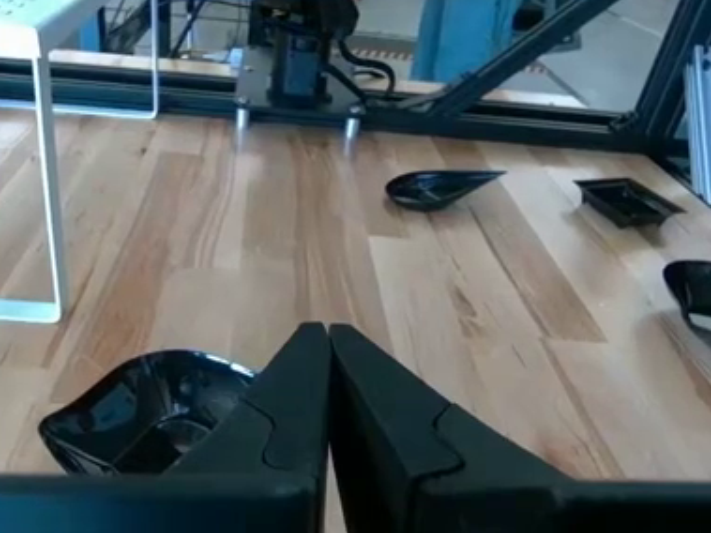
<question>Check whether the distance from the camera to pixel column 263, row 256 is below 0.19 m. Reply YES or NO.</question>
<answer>NO</answer>
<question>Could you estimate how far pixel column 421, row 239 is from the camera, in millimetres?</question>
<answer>The depth is 448 mm.</answer>
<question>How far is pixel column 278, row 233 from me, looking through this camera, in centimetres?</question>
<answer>About 42.6 cm from the camera.</answer>
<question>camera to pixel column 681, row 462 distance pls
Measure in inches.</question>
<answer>12.2 in, roughly.</answer>
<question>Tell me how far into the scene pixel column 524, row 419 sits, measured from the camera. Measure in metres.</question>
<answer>Approximately 0.314 m.</answer>
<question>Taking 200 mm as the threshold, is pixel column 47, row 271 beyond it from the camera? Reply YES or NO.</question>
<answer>YES</answer>
